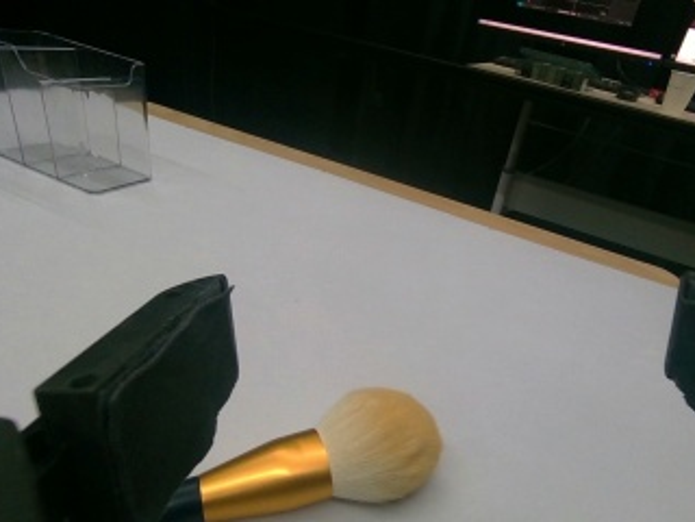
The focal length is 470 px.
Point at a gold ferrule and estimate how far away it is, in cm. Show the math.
Pixel: (270, 481)
Edges: (203, 498), (326, 461)
Apparent size = √((326 - 203)² + (498 - 461)²) = 128 px
True size ≈ 4.4 cm
Distance from the camera = focal length × true size / apparent size = 470 × 4.4 / 128 = 16.2 cm
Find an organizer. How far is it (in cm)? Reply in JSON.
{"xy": [59, 90], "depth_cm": 35.1}
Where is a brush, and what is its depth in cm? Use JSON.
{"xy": [363, 460], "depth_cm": 18.1}
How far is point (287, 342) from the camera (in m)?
0.275
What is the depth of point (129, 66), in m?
0.390
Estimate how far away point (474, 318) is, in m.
0.336
